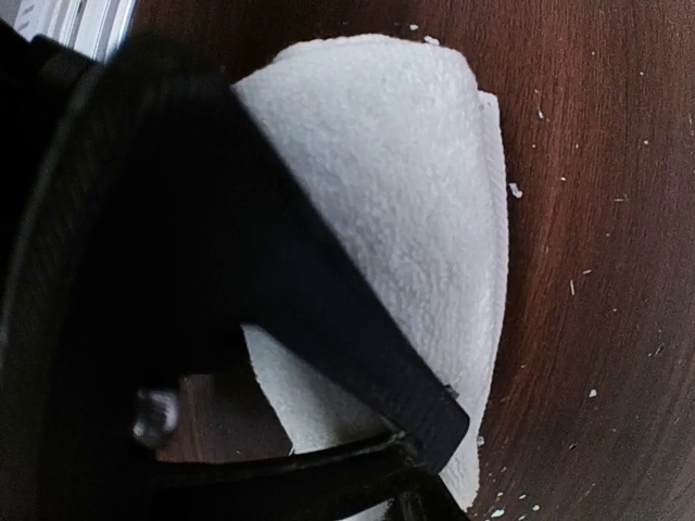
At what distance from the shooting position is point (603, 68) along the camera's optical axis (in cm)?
8.0

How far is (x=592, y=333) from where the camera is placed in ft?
0.305

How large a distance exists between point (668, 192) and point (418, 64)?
0.085 m

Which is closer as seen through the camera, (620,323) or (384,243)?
(384,243)

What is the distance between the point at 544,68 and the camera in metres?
0.084

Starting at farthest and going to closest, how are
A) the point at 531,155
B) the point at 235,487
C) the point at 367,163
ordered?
the point at 531,155, the point at 367,163, the point at 235,487

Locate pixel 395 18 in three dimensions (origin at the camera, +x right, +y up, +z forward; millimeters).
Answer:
(13, 70, 92)

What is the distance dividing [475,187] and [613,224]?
5.3 centimetres

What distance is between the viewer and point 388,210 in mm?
66

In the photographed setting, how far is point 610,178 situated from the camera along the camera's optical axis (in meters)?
0.085

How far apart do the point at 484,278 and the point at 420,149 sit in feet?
0.099

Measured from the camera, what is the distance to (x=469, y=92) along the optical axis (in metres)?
0.067

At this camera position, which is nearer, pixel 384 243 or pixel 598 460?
pixel 384 243

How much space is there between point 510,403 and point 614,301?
0.045m

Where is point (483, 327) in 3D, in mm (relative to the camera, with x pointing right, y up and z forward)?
(29, -15, 77)

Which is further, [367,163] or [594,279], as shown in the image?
[594,279]

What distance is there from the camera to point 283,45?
101mm

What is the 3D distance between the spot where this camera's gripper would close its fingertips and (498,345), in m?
0.051

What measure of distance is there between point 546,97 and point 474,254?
5.5 centimetres

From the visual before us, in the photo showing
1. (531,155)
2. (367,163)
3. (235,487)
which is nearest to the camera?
(235,487)

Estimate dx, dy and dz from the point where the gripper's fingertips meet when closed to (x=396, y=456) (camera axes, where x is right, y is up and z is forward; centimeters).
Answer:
(0.6, 2.0, -3.4)

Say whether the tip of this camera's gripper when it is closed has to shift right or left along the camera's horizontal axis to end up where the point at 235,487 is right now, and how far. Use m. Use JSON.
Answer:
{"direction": "left", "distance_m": 0.018}

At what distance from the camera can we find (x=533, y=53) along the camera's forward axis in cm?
8.4

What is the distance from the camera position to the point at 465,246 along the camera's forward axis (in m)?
0.070

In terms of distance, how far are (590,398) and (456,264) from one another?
0.076 metres

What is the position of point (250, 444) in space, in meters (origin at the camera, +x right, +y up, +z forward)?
(-0.041, -0.074, 0.130)

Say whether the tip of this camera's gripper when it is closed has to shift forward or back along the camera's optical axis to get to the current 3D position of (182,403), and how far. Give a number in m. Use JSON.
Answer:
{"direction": "forward", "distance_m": 0.043}
